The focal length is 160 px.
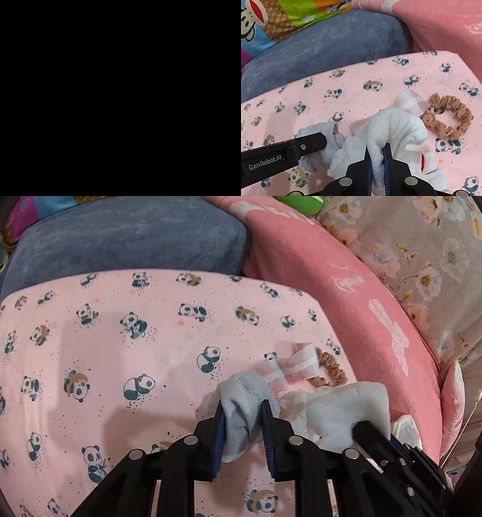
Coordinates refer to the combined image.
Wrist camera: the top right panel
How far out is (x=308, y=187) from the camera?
0.189 m

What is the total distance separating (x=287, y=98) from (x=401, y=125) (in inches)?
11.93

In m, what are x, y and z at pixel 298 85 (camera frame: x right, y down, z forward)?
(-0.152, -0.033, 0.373)

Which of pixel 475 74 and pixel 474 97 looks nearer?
pixel 474 97

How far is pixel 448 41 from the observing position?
0.369m

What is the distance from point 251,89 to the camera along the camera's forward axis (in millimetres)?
461

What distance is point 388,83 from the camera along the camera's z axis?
0.287 meters

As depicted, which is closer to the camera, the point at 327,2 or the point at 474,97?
the point at 474,97

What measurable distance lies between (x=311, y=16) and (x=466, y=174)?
34.66 inches

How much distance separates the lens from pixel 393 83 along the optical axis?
0.284m

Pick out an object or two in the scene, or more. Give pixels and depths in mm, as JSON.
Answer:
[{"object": "white sock", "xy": [395, 126], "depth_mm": 126}]

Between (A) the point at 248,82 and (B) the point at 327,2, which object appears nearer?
(A) the point at 248,82

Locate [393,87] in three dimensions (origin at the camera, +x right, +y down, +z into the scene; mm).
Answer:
(54, -18, 276)

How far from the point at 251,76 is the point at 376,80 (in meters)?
0.517

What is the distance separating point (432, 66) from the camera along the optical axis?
0.293m

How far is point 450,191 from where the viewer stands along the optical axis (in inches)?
5.40

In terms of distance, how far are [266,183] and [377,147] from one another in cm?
21.9

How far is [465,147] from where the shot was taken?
169mm
